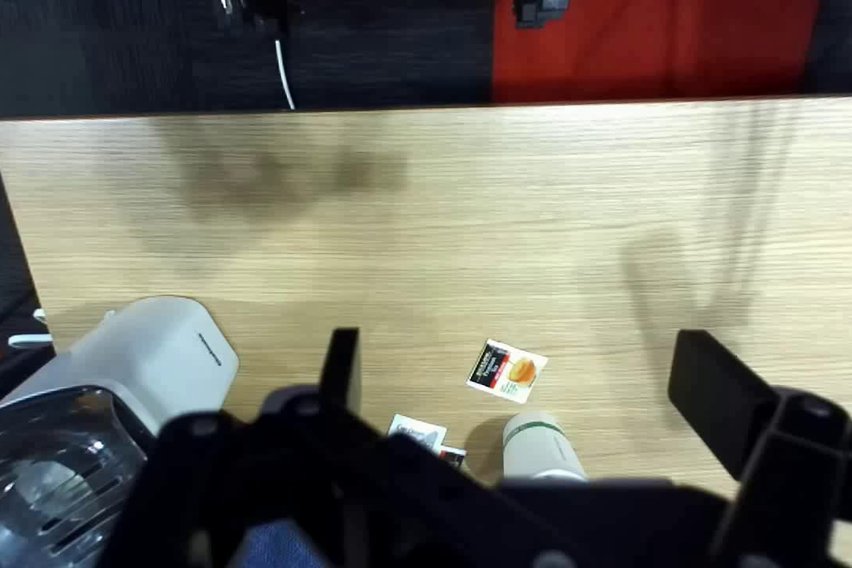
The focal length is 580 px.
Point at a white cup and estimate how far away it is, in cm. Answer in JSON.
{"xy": [539, 456], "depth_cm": 52.1}
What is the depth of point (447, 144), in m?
0.497
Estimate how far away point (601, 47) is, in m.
1.194
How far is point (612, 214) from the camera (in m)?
0.517
